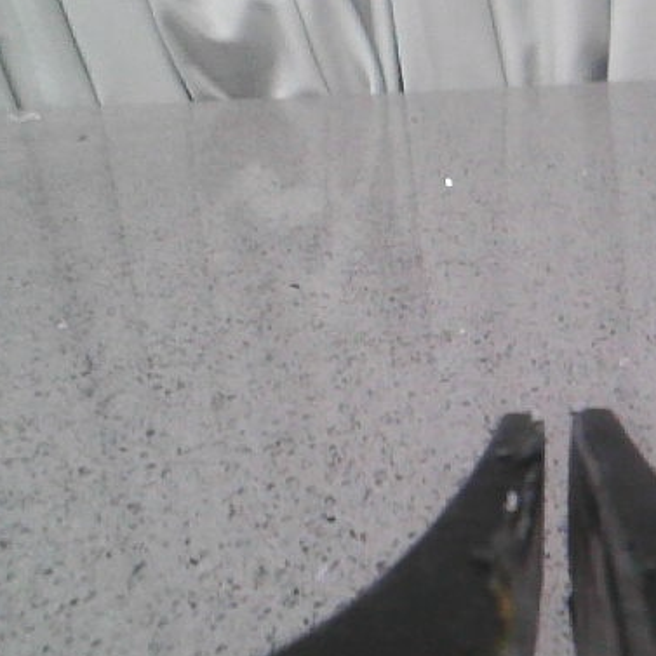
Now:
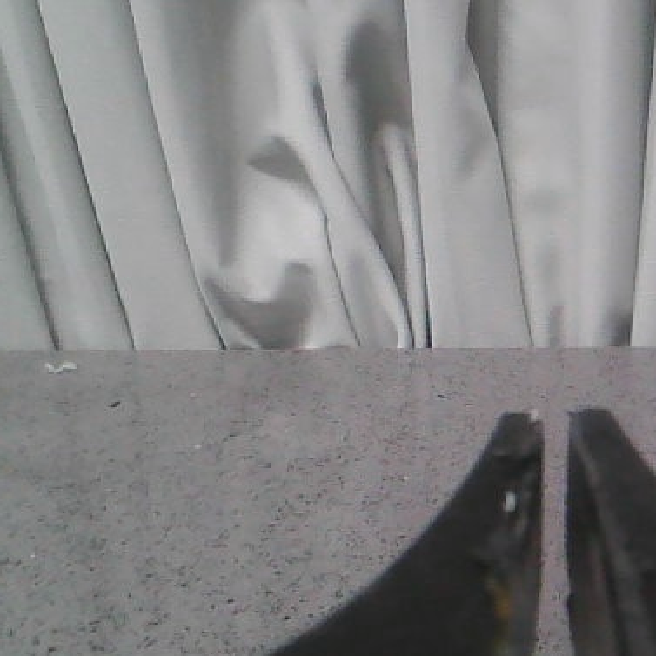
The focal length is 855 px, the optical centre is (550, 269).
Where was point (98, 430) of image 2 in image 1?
[66, 154]
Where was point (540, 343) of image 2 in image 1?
[514, 81]
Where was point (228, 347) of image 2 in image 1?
[195, 98]
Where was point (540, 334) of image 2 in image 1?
[514, 71]
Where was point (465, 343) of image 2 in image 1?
[438, 84]
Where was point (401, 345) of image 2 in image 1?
[372, 90]
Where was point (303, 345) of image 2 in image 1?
[272, 93]
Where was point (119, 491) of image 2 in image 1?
[90, 188]
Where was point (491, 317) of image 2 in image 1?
[463, 55]
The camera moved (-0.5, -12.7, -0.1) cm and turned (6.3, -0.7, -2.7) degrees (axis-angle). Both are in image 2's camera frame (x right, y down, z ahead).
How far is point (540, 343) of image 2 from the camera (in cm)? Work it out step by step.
In image 1: (514, 81)
Lens distortion: small
With the camera's turn undone = (514, 81) rotated by (-6.3, 0.7, 2.7) degrees = (532, 176)
Parallax in y = 176 − 343 = -167 px
Pixels from centre = 176 − 269 = -93 px
Depth = (focal length × move down − pixels from centre × move ahead) ÷ parallax = (855 × (-12.7) − (-93) × (-0.1)) ÷ (-167) = (-10858.5 − 9.3) ÷ (-167) = -10867.8 ÷ (-167) = 65.1 cm
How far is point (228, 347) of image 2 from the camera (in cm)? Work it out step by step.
In image 1: (195, 98)
Lens distortion: small
With the camera's turn undone = (195, 98) rotated by (-6.3, 0.7, 2.7) degrees = (219, 179)
Parallax in y = 179 − 347 = -168 px
Pixels from centre = 179 − 269 = -90 px
Depth = (focal length × move down − pixels from centre × move ahead) ÷ parallax = (855 × (-12.7) − (-90) × (-0.1)) ÷ (-168) = (-10858.5 − 9) ÷ (-168) = -10867.5 ÷ (-168) = 64.7 cm
